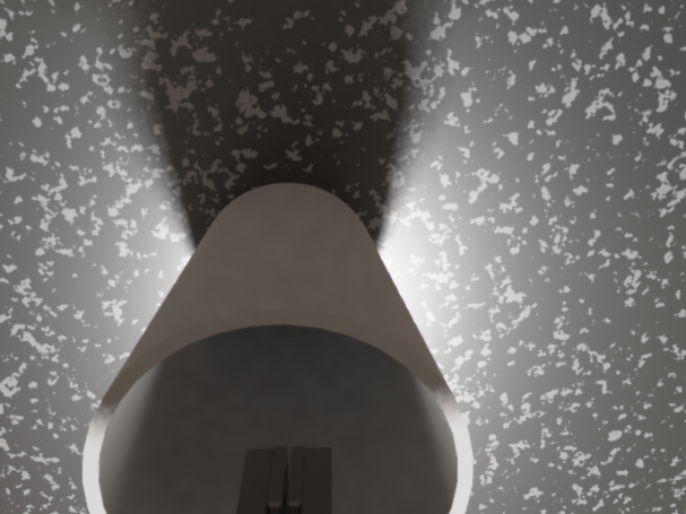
Question: Find the distance between the cup at pixel [279, 380] and the camera.
[A] 127 mm
[B] 470 mm
[C] 66 mm
[D] 244 mm
Answer: [D]

Question: Let me know the depth of the spot at pixel [397, 437].
[A] 201 mm
[B] 94 mm
[C] 429 mm
[D] 44 mm
Answer: [A]

Question: Under 300 mm from the camera, the spot at pixel [93, 64]?
[A] No
[B] Yes
Answer: [B]

Question: The spot at pixel [112, 282] and the spot at pixel [613, 501]: which one is nearer to the camera?
[A] the spot at pixel [112, 282]
[B] the spot at pixel [613, 501]
Answer: [A]

Question: Depth estimate for the spot at pixel [123, 226], please.
[A] 528 mm
[B] 1113 mm
[C] 2348 mm
[D] 250 mm
Answer: [D]

Question: From the camera, how far is the spot at pixel [314, 127]?
[A] 708 mm
[B] 140 mm
[C] 413 mm
[D] 241 mm
Answer: [D]

Question: What depth does the camera see the spot at pixel [199, 390] at?
[A] 94 mm
[B] 144 mm
[C] 61 mm
[D] 221 mm
Answer: [D]

